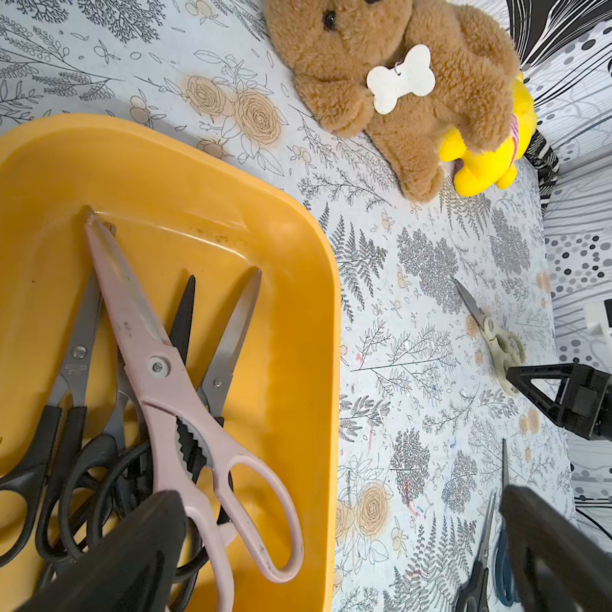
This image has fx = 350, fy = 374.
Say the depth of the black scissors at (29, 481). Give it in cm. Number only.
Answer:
14.9
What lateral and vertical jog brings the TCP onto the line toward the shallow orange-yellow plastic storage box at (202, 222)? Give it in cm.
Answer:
8.3 to the left and 3.6 up
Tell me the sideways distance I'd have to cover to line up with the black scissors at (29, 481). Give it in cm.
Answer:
13.3 to the left
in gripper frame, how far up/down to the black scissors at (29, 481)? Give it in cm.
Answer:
4.2 down
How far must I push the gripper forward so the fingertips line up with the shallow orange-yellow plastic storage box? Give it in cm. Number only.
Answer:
15.2
